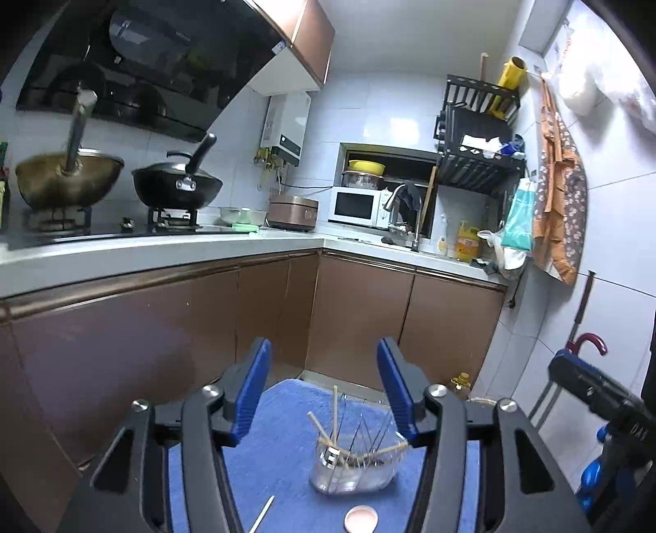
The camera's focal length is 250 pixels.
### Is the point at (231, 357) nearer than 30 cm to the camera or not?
No.

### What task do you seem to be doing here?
Handling or sorting kitchen utensils

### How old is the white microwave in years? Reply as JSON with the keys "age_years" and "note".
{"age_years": null, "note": "The microwave's age can't be told from the photo."}

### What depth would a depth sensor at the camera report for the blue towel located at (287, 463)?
Around 35 cm.

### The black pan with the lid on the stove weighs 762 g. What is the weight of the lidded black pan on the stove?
762 g

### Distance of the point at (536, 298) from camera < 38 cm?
No.

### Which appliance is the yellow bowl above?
The yellow bowl is above the white microwave, resting on a metal pot.

